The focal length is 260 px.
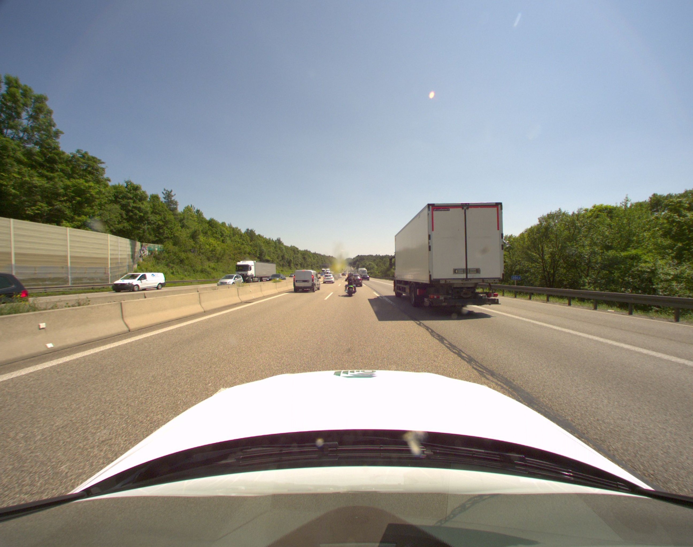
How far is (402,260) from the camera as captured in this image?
1415cm

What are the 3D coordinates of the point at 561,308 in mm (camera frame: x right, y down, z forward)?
(8826, 1520, 10867)

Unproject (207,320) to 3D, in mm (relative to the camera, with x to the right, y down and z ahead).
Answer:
(-4806, 1610, 8691)

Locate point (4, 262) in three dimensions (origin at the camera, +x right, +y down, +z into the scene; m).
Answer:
(-26.38, -0.67, 19.74)

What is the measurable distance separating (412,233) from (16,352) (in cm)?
1148

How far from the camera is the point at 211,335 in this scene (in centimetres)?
661

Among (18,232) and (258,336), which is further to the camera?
(18,232)

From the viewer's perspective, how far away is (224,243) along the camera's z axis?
75.4 meters

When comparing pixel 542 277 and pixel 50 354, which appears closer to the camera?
pixel 50 354

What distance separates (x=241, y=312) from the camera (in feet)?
34.4

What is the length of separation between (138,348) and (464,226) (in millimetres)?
9361

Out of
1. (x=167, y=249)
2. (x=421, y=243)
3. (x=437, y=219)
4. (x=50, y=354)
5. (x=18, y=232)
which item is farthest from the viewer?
(x=167, y=249)

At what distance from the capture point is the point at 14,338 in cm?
477

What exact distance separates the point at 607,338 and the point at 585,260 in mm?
15887

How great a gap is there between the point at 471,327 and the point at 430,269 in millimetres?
2398

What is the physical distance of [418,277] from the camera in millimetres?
10471

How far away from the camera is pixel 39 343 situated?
200 inches

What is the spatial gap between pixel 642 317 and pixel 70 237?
3981 cm

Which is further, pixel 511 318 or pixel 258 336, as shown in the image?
pixel 511 318

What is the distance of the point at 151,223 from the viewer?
130 feet

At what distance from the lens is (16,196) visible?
2242cm

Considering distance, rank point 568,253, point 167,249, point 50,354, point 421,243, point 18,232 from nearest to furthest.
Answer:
point 50,354 < point 421,243 < point 568,253 < point 18,232 < point 167,249

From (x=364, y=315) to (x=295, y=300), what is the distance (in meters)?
6.76
